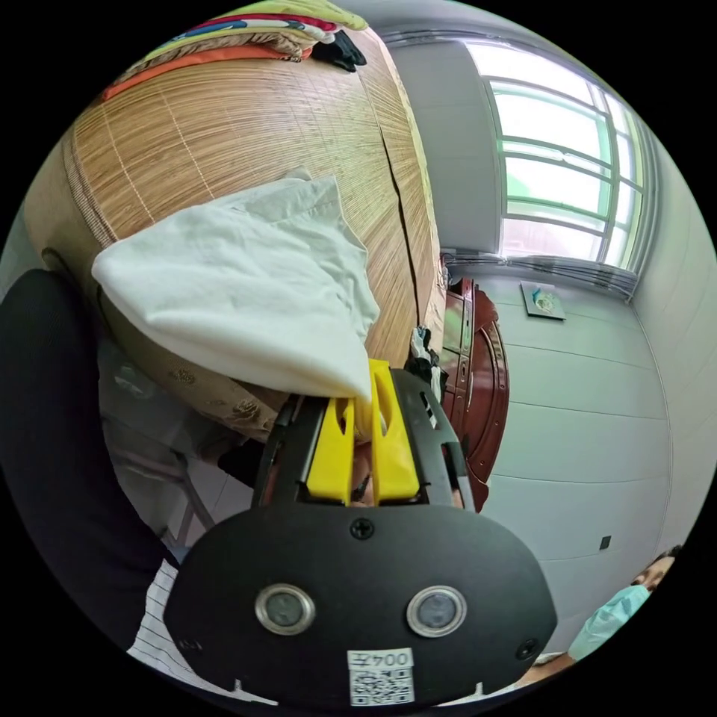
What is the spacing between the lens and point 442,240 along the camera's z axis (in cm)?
379.8

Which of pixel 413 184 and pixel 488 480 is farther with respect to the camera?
pixel 488 480

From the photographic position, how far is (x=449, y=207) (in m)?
3.064

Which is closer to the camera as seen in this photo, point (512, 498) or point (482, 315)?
point (512, 498)

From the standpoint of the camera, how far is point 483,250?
3719mm

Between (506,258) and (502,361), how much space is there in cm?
250.8

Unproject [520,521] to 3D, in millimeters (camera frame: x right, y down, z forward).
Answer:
(2112, 2059, 1821)

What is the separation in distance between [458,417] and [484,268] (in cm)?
356.9

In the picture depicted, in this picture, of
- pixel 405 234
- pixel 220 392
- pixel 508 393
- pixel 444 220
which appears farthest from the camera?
pixel 444 220

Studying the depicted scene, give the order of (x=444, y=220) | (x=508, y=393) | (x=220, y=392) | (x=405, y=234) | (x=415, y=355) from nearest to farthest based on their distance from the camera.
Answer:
(x=220, y=392) → (x=405, y=234) → (x=415, y=355) → (x=508, y=393) → (x=444, y=220)

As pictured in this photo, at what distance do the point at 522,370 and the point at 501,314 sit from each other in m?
1.268

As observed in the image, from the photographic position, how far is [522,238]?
126.14 inches

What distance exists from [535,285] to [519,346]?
1.796 meters

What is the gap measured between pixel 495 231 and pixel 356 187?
13.861ft

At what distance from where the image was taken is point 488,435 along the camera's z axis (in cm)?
232.7

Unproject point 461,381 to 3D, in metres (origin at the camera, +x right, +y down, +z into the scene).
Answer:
(1.375, 0.212, 2.681)

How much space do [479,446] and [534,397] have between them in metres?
1.325

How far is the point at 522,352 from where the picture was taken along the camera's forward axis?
300.3 centimetres

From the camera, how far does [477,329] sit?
10.922ft

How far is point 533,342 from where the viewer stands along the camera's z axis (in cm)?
299.5

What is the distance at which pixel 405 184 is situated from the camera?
124.1cm

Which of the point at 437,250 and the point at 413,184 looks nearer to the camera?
the point at 413,184

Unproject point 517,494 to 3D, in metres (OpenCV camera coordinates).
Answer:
(2.104, 1.711, 2.023)
